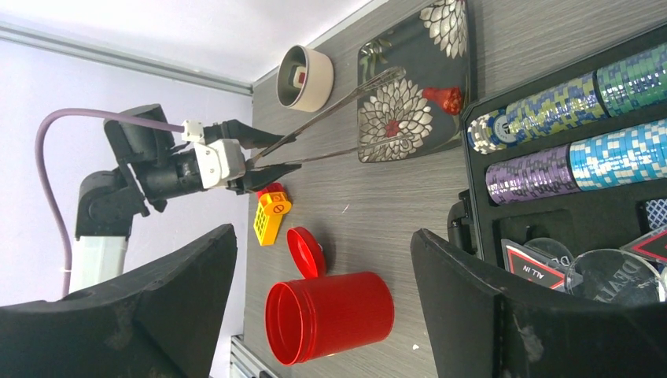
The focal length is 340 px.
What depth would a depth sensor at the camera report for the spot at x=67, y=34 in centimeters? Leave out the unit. 74.1
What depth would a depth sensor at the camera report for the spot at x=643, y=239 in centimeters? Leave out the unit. 23.1
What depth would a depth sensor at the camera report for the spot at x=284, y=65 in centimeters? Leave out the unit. 67.8
